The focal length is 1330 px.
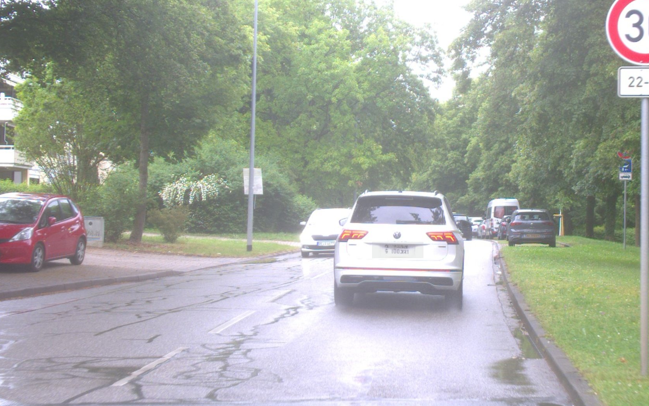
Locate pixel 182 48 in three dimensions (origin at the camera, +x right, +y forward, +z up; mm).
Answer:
(-3116, 29316, 3355)

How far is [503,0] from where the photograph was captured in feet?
107

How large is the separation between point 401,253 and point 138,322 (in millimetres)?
3687

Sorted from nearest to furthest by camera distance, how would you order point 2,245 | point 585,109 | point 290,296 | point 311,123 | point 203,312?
1. point 203,312
2. point 290,296
3. point 2,245
4. point 585,109
5. point 311,123

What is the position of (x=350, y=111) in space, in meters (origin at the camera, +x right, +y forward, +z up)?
(1.30, 68.50, 4.65)

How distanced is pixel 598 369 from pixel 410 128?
211 ft

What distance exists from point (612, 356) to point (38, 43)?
1769cm

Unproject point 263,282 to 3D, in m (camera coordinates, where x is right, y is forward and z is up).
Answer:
(-1.10, 23.96, -1.41)

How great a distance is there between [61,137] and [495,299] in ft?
80.3

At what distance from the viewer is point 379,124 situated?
79947mm

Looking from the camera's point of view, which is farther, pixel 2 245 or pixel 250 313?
pixel 2 245

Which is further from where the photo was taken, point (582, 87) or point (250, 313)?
point (582, 87)

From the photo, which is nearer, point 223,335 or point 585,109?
point 223,335

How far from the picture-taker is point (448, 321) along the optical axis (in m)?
17.3

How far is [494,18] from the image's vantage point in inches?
1280

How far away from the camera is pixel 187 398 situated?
987 cm

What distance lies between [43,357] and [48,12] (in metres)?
16.2

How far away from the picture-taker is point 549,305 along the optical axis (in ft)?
57.1

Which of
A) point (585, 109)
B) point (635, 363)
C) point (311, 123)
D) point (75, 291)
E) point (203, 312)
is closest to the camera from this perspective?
point (635, 363)

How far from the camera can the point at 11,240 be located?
2616 centimetres

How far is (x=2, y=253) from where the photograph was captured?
26123 millimetres

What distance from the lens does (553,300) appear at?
18124 mm

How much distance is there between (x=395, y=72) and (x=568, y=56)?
126 ft
